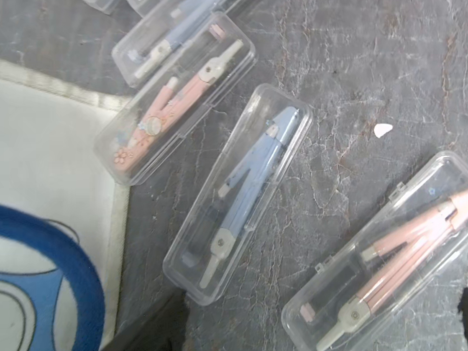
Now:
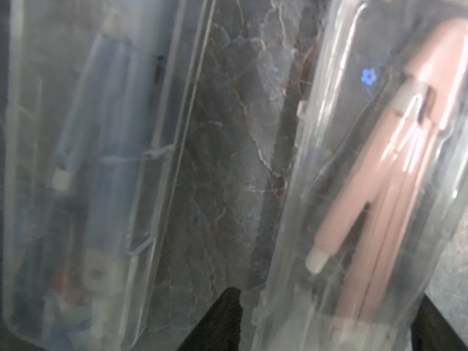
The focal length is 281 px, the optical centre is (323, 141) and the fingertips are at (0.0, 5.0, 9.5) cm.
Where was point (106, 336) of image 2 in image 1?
[207, 286]
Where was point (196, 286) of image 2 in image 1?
[262, 268]
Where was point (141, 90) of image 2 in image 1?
[273, 157]
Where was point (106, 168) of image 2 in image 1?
[248, 186]
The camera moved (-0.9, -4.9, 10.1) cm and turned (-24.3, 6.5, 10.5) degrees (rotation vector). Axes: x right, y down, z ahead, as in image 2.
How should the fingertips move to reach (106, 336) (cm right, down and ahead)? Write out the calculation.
Same point in image 1: (207, 286)
Lens distortion: small
Corrected for the turn = (207, 286) rotated by (24.3, -6.5, -10.5) degrees = (202, 179)
Parallax in y = 179 − 336 = -157 px
Pixels from centre = 179 − 141 = 38 px
Depth = (focal length × move down − pixels from centre × move ahead) / parallax = (281 × (-4.9) − 38 × 10.1) / (-157) = (-1376.9 − 383.8) / (-157) = -1760.7 / (-157) = 11.2 cm
Right of the camera ≈ -8.7 cm
Down from the camera ≈ 7.3 cm
From the fingertips = (right, down, depth) − fingertips = (-8.7, 7.3, 11.2) − (0.0, 5.0, 9.5) = (-8.7, 2.3, 1.7) cm
Would the fingertips close on that exact spot? no
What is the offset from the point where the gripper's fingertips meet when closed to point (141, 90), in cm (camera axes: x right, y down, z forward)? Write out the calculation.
Same point in image 1: (273, 157)
Lens distortion: small
Corrected for the turn = (273, 157) rotated by (24.3, -6.5, -10.5) degrees = (227, 45)
Parallax in x = 227 − 141 = 86 px
Pixels from centre = 227 − 323 = -96 px
Depth = (focal length × move right − pixels from centre × move ahead) / parallax = (281 × (-0.9) − (-96) × 10.1) / 86 = (-252.9 − (-969.6)) / 86 = 716.7 / 86 = 8.3 cm
Right of the camera = (x − centre x) × depth / focal length = (141 − 323) × 8.3 / 281 = -5.4 cm
Down from the camera = (y − centre y) × depth / focal length = (90 − 141) × 8.3 / 281 = -1.5 cm
From the fingertips = (right, down, depth) − fingertips = (-5.4, -1.5, 8.3) − (0.0, 5.0, 9.5) = (-5.4, -6.5, -1.2) cm
Would the fingertips close on that exact spot? no
